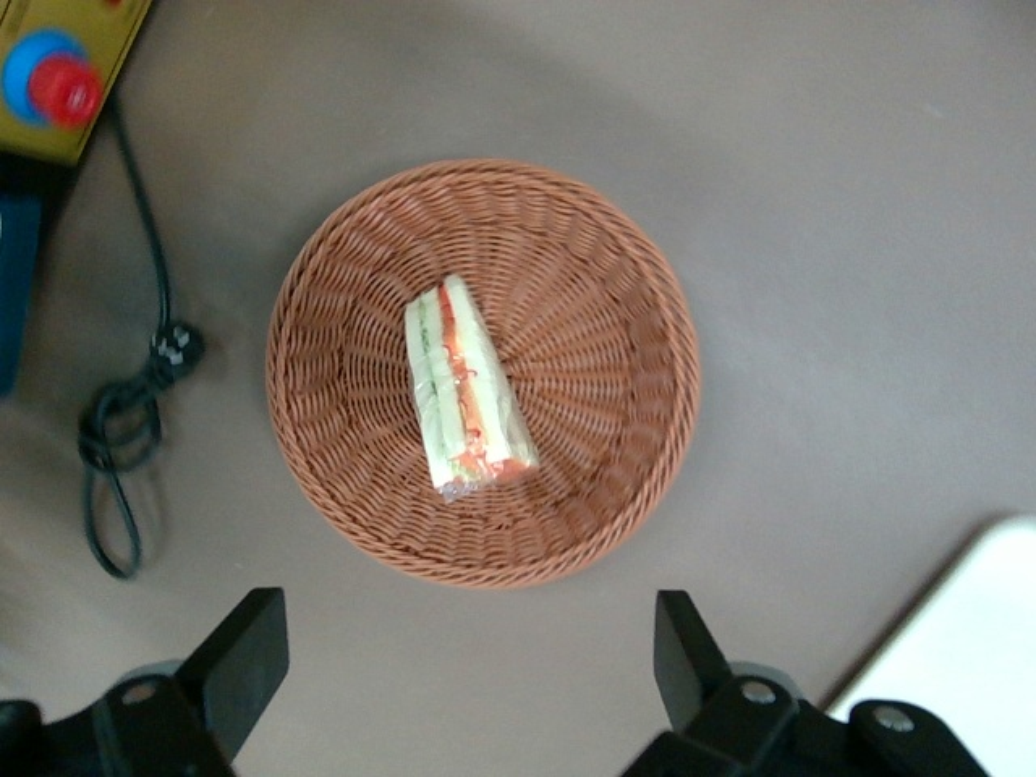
**Do you have the sandwich in sight?**
yes

**What would you say the width of the basket at pixel (x=625, y=322) is? Use inches.**
~11.5 inches

